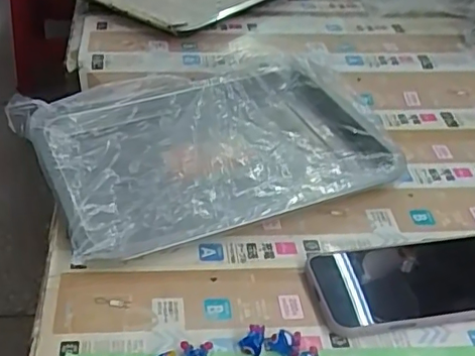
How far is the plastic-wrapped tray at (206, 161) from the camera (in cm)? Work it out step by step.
Endpoints: (47, 181), (385, 133)
Actual size ≈ 31.9 cm
Apparent size = √((385 − 47)² + (181 − 133)²) = 341 px
Focal length ≈ 580 px
Distance = focal length × actual size ÷ apparent size = 580 × 31.9 ÷ 341 = 54.3 cm
